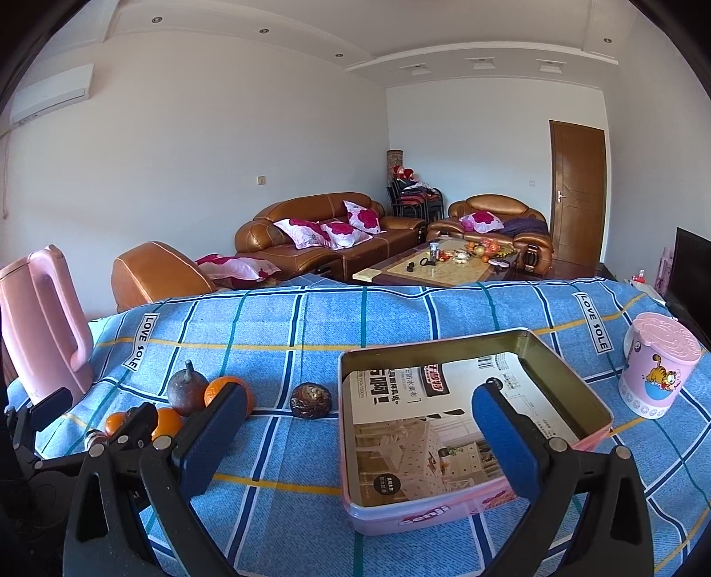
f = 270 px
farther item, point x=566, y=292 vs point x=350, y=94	Point x=350, y=94.
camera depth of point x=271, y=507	0.14 metres.
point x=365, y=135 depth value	3.48 metres.
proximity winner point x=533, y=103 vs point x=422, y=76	Point x=533, y=103.
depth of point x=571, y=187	2.74 metres.
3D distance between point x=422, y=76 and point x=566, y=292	4.51 metres.
